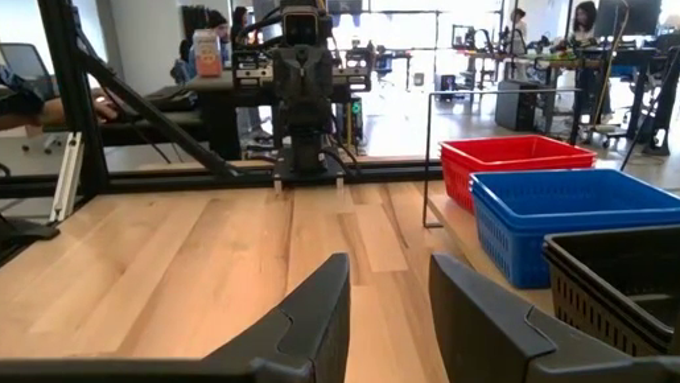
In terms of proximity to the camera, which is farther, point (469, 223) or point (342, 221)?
point (342, 221)

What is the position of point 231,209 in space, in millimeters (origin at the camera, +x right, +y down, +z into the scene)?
(-163, 27, 655)

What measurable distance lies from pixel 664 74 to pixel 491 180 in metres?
4.082

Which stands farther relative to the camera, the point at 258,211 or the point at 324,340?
the point at 258,211

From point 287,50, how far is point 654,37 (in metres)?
4.101

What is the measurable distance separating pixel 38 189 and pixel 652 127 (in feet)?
14.403

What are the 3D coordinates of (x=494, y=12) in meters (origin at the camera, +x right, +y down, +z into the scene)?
(1.556, -1.799, 4.250)

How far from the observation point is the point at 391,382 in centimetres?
31.5

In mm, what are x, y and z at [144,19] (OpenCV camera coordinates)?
(-2048, -1810, 4562)

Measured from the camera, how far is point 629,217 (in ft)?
1.012

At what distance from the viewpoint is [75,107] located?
0.680 meters

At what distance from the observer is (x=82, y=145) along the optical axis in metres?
0.697

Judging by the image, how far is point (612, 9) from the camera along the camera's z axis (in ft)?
11.016

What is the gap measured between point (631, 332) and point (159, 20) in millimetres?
5145

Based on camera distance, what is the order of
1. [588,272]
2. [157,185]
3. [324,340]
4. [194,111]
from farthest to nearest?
[194,111], [157,185], [588,272], [324,340]

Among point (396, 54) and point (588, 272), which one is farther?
point (396, 54)

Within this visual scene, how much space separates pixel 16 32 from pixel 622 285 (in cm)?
571.0

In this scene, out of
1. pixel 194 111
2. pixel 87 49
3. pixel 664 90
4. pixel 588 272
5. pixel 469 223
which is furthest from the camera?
pixel 664 90

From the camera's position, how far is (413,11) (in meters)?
4.186

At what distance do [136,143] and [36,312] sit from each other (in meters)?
0.684

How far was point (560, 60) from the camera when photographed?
3.647 m

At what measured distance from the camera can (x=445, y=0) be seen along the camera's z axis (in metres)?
4.253

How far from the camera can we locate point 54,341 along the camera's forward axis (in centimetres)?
37.1
